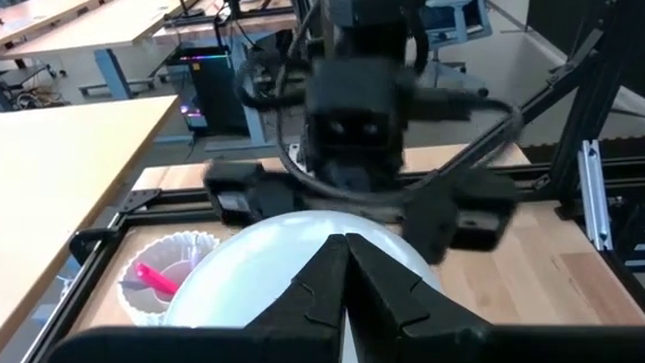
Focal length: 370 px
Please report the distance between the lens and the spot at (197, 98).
2240 mm.
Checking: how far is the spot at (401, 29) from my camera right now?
211 mm.
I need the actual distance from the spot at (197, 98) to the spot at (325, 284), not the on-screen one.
2359 mm.
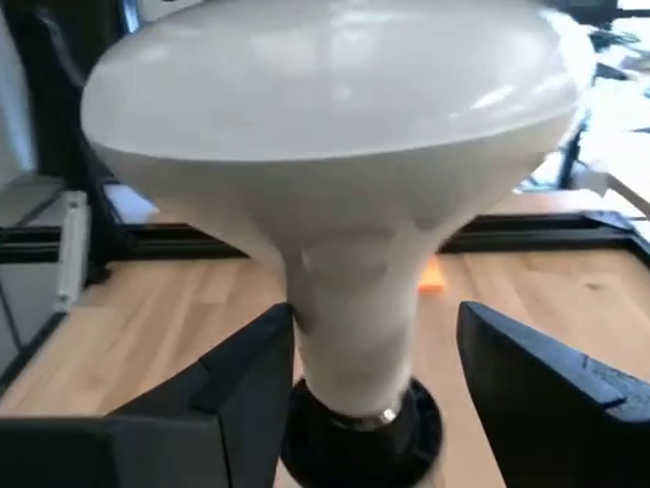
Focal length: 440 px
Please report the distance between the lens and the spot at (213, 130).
73 mm.
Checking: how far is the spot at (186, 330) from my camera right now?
484 mm.
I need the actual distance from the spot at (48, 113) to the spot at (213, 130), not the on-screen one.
536 mm.
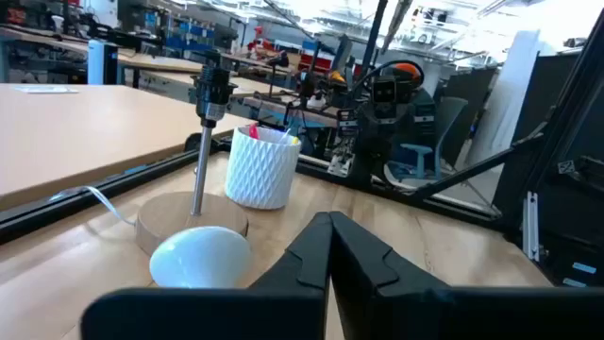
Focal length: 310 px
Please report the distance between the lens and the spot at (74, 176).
529 mm.
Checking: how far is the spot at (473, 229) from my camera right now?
655 mm.
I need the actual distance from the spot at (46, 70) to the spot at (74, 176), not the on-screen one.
3153 mm.
